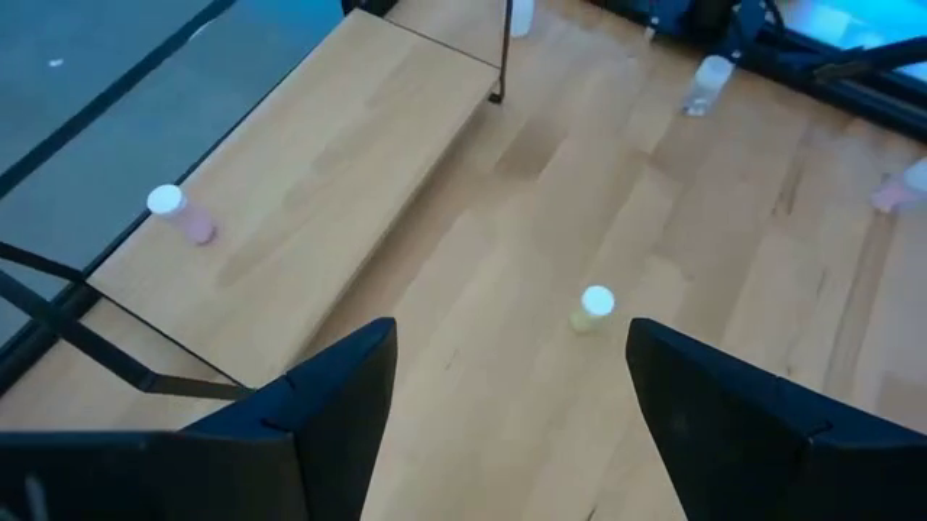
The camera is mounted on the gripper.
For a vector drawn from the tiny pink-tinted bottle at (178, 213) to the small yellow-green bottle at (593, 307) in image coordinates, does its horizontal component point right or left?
right
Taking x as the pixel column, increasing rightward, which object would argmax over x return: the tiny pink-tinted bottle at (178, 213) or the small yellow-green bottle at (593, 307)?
the small yellow-green bottle
